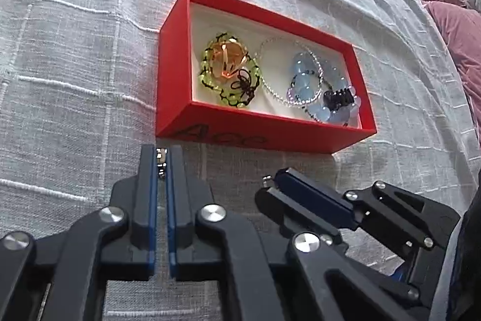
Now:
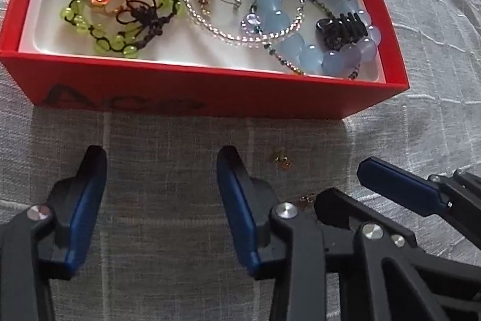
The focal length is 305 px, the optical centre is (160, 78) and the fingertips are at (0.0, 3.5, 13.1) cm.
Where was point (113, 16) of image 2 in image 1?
[230, 84]
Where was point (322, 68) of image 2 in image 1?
[329, 121]
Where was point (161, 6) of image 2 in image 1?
[251, 80]
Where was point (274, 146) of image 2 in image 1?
[296, 169]
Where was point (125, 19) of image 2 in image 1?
[235, 86]
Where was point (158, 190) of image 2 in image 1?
[233, 194]
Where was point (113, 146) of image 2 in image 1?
[208, 166]
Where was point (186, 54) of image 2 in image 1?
[263, 109]
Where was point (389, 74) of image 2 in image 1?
[364, 124]
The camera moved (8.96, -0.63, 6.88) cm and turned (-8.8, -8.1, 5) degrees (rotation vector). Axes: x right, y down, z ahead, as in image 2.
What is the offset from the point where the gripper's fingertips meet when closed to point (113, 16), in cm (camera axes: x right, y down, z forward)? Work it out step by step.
Same point in image 1: (230, 84)
Lens distortion: small
Corrected for the turn = (230, 84) rotated by (8.8, 8.1, -5) degrees = (276, 28)
Disparity in x = 276 - 113 = 163 px
Pixels from centre = 276 - 160 = 116 px
Depth = (focal length × move right - pixels from centre × move ahead) / disparity = (305 × 8.96 - 116 × 6.88) / 163 = (2732.8 - 798.08) / 163 = 1934.72 / 163 = 11.9 cm
Right of the camera = (x - centre x) × depth / focal length = (113 - 160) × 11.9 / 305 = -1.8 cm
Down from the camera = (y - centre y) × depth / focal length = (16 - 78) × 11.9 / 305 = -2.4 cm
Offset = (right, down, depth) - fingertips = (-1.8, -2.4, 11.9) - (0.0, 3.5, 13.1) = (-1.8, -5.9, -1.2) cm
Between the fingers? no
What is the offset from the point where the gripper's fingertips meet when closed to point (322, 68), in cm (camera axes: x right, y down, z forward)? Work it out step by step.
Same point in image 1: (329, 121)
Lens distortion: too large to triangulate
Depth ≈ 12.4 cm
Right of the camera ≈ 7.4 cm
Down from the camera ≈ -0.4 cm
Offset = (right, down, depth) - fingertips = (7.4, -0.4, 12.4) - (0.0, 3.5, 13.1) = (7.4, -3.9, -0.7) cm
Between the fingers? no
